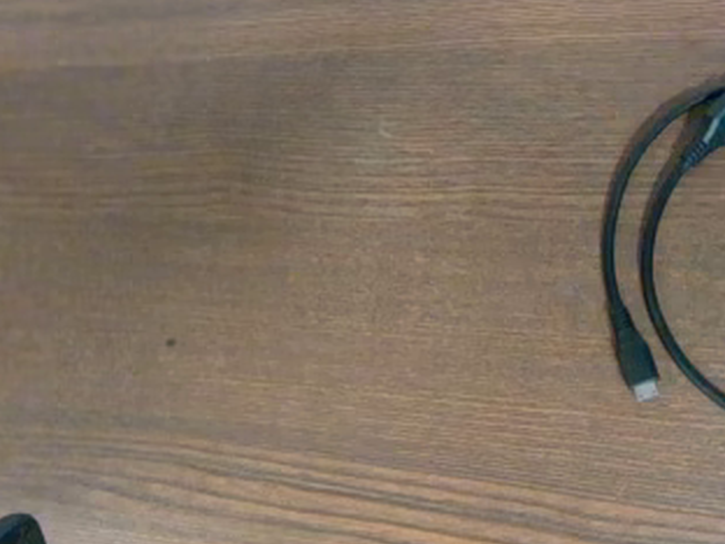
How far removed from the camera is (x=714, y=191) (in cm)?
36.9

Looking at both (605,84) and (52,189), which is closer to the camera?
(605,84)

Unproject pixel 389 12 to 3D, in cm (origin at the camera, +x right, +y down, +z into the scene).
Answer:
(1.7, -15.5, 45.8)

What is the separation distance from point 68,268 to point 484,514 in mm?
292

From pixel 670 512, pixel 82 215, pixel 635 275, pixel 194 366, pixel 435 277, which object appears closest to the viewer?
pixel 670 512

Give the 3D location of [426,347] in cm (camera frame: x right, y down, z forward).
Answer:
(3.4, 4.0, 39.3)

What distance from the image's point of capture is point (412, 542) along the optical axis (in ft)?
1.205

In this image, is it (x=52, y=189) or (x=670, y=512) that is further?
(x=52, y=189)

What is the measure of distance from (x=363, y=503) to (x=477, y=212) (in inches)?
6.42

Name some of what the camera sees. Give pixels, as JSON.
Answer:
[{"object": "cable", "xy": [609, 254]}]

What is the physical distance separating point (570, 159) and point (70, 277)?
12.01 inches

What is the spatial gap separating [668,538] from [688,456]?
0.039 m

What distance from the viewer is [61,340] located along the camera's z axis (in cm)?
46.4

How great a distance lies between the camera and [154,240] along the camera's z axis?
1.520ft

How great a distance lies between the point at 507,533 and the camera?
13.95 inches

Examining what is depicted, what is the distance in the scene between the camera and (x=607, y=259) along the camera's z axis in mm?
375

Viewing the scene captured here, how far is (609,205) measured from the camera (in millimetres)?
383

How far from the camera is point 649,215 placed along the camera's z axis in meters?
0.375
